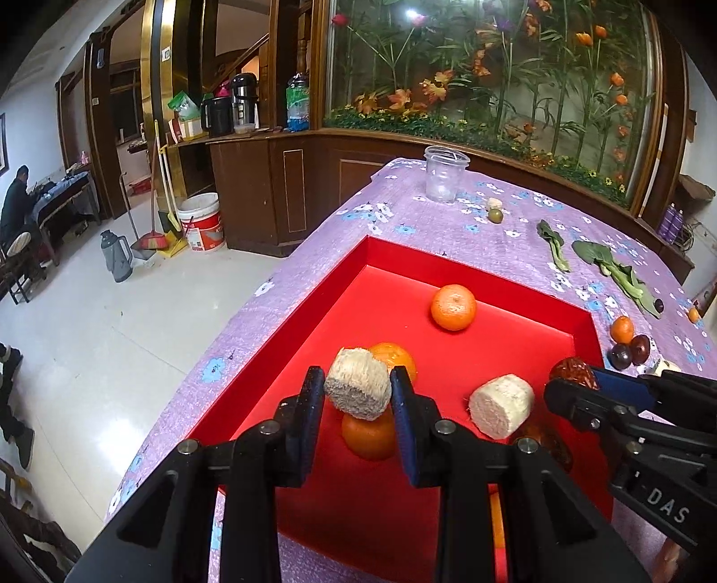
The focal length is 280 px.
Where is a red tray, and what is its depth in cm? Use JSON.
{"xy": [357, 511], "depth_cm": 11.4}
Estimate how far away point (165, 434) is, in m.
0.14
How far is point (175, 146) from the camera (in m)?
1.25
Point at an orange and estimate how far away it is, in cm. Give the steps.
Pixel: (454, 302)
Endpoints: (443, 328), (464, 287)
Size in the image = sqrt((464 - 443)**2 + (328 - 287)**2) = 46 px
Real size ~ 3.6 cm
Depth = focal length * real size / size in the image = 280 * 3.6 / 46 = 21.9 cm
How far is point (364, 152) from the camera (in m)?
1.21
